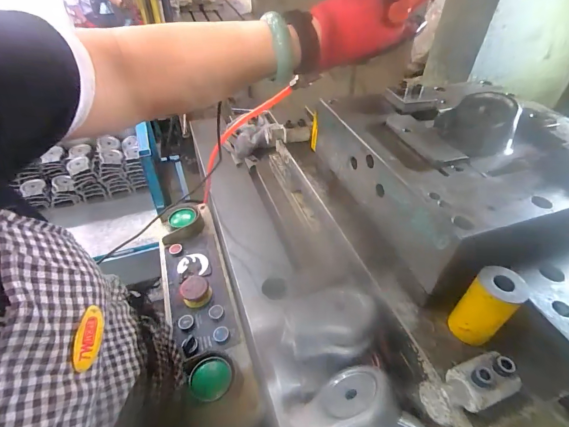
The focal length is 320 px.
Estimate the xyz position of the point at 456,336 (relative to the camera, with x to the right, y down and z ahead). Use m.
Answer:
(0.222, 0.160, 0.410)

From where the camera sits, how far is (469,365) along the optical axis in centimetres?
34.8

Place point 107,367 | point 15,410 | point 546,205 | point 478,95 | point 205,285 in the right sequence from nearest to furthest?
point 15,410
point 107,367
point 546,205
point 478,95
point 205,285

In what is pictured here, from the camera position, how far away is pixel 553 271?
15.73 inches

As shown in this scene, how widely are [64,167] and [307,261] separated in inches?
46.85

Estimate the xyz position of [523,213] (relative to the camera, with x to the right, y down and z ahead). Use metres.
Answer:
(0.285, 0.001, 0.380)

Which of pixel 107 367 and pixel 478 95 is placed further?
pixel 478 95

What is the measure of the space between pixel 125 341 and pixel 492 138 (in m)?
0.56

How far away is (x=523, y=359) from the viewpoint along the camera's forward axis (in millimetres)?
392

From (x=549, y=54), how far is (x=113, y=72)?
4.464 ft

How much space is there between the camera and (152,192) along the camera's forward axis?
1.42 meters

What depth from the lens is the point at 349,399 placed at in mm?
383

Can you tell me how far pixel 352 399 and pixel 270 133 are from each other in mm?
545

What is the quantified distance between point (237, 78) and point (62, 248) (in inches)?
9.00

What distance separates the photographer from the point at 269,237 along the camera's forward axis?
28.27 inches

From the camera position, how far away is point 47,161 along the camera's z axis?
4.431 feet

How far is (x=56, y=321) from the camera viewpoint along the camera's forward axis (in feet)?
0.75

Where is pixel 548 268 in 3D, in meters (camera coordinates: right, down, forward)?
(0.333, 0.070, 0.401)

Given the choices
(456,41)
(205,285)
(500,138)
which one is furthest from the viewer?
(456,41)

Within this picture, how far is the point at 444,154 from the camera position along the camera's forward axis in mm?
463

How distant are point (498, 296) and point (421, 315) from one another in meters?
0.11

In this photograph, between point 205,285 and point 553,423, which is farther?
point 205,285

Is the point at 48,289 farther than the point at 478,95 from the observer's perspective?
No
